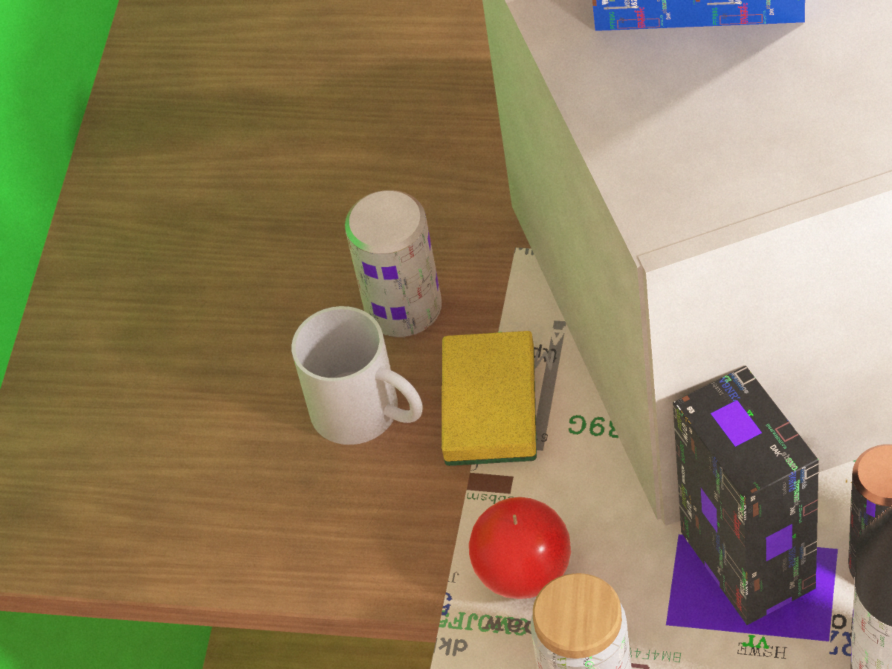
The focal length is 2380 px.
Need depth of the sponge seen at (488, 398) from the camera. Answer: The sponge seen at (488, 398) sits about 193 centimeters away.
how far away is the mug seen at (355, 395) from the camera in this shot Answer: Estimated at 189 centimeters.
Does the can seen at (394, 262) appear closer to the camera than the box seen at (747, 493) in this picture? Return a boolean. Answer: False
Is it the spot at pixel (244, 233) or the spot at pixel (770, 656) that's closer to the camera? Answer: Pretty sure it's the spot at pixel (770, 656).
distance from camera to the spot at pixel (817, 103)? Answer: Depth: 168 centimeters.
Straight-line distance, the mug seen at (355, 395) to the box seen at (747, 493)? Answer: They're about 37 centimeters apart.
